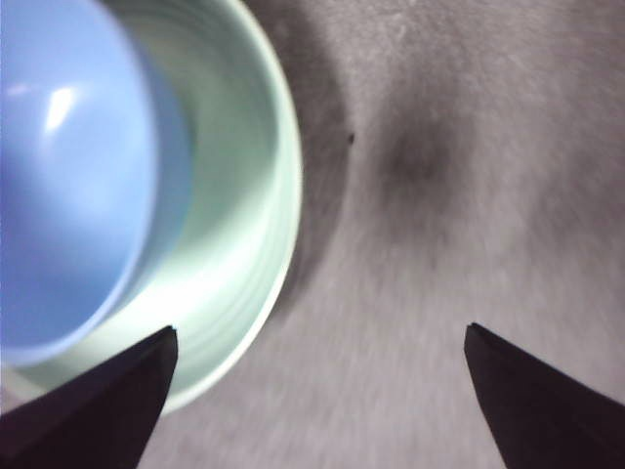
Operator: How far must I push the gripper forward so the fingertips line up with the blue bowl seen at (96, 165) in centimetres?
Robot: about 9.8 cm
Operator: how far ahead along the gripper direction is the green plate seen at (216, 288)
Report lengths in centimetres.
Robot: about 6.9 cm
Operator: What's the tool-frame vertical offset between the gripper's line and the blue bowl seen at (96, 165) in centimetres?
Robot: up 2.7 cm
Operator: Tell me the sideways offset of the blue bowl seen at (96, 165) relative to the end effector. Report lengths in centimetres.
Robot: left 10.4 cm
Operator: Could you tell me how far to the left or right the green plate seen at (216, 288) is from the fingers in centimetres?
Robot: left 4.7 cm
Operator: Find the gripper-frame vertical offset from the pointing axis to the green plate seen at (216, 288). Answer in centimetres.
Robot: down 2.2 cm
